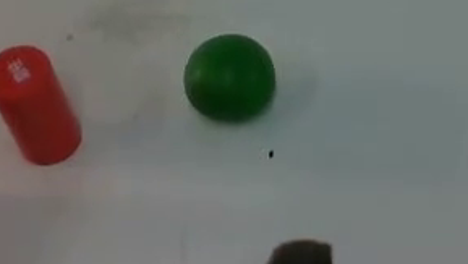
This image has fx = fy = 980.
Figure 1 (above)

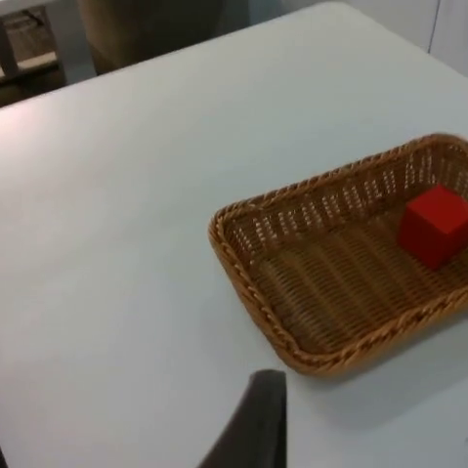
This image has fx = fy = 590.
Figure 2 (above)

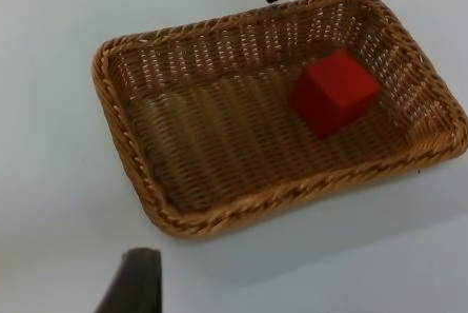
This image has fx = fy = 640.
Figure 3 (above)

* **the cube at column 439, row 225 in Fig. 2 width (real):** 2.8in.
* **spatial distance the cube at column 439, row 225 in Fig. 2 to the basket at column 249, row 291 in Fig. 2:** 7.2in.
